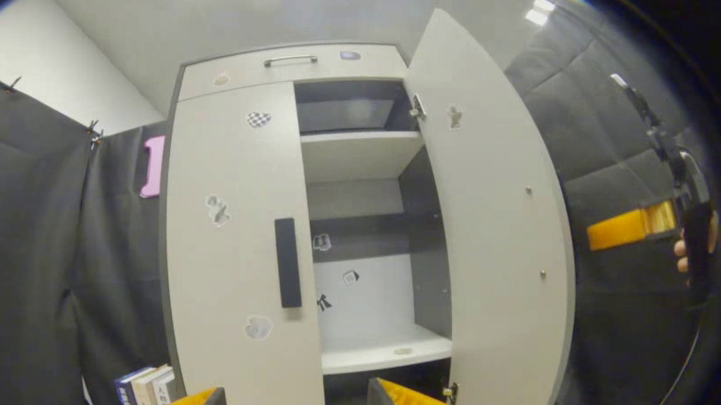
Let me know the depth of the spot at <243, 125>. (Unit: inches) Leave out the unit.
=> 19.5
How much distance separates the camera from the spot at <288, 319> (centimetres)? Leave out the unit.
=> 39.8
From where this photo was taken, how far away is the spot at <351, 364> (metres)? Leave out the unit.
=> 0.387
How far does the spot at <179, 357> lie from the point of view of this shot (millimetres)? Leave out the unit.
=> 347
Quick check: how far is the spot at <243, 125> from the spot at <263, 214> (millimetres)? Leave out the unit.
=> 207
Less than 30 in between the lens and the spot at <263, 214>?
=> yes
